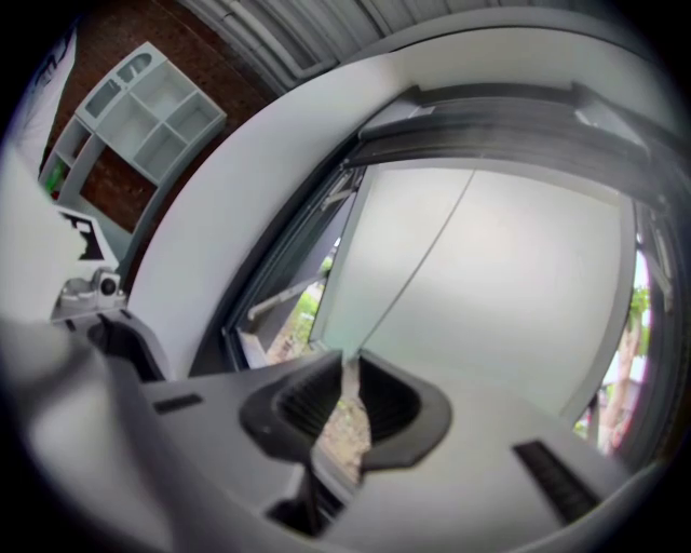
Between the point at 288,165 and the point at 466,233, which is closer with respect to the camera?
the point at 466,233

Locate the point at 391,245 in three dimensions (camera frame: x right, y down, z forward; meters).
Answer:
(0.127, -0.081, 0.484)

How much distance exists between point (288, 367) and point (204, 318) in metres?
0.520

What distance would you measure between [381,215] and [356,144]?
284 mm

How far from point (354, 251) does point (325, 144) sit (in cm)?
39.8

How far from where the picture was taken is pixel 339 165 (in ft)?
1.557

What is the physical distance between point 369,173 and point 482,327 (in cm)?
58.7

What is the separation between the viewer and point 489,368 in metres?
0.266

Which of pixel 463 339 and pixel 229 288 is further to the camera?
pixel 229 288

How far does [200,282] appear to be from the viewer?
35.4cm

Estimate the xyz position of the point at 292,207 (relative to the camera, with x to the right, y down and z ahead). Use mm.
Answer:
(-172, -192, 451)

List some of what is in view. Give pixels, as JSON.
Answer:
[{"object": "cord", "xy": [427, 254]}]

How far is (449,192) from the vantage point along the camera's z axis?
0.387 m

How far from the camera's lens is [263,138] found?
343 mm

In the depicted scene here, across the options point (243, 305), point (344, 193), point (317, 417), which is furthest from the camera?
point (344, 193)

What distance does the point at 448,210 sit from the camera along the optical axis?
386 mm

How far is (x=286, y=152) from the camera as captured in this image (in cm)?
40.5

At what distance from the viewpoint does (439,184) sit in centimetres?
40.7
